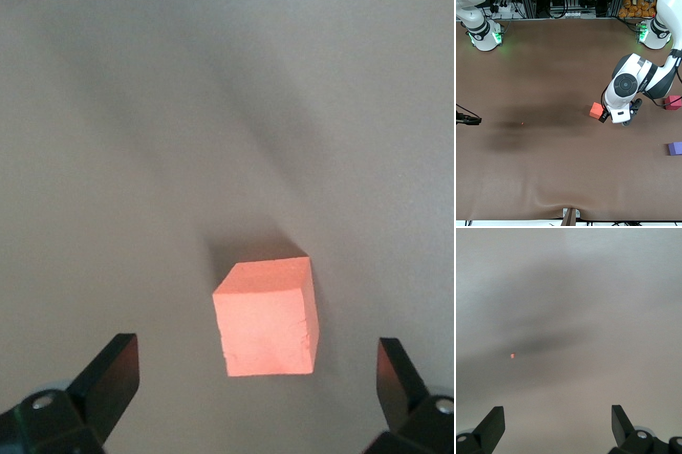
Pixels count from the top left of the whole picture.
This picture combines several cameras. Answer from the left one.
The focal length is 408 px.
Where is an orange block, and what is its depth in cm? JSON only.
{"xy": [265, 318], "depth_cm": 26.1}
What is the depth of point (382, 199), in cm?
29.3
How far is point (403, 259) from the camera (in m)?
0.300
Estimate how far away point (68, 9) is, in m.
0.298
